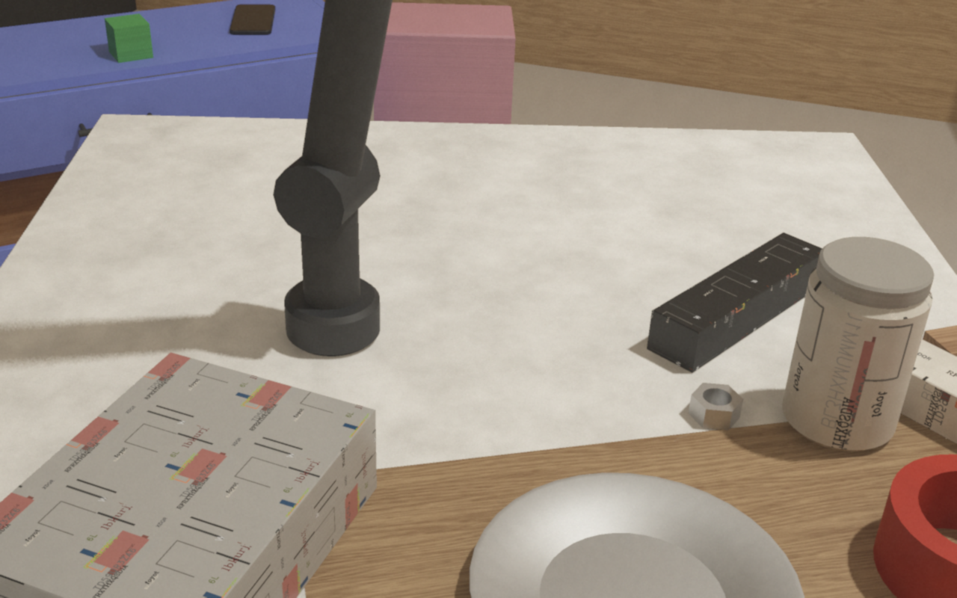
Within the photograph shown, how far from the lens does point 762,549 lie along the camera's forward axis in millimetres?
692

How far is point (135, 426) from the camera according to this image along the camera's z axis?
692 mm

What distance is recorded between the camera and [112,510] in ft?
2.065

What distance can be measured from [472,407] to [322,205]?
0.589 ft

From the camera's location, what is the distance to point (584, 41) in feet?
12.249

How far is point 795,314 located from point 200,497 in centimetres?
52.9

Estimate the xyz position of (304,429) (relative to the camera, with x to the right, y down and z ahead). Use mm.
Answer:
(-105, 79, 695)

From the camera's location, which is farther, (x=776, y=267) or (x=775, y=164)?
(x=775, y=164)

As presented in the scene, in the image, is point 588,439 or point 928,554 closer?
point 928,554

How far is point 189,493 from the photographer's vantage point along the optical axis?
0.643m

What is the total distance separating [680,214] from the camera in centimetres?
109.6

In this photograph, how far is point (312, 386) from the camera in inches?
33.13

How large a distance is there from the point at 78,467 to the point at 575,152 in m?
0.690

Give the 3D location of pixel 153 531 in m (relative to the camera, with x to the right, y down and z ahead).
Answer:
(-0.175, 0.125, 0.617)

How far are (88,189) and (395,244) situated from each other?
0.312 meters

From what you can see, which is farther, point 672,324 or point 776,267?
point 776,267

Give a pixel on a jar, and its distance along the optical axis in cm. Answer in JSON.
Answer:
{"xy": [857, 342], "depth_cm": 74.7}

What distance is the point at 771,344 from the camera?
91.0cm
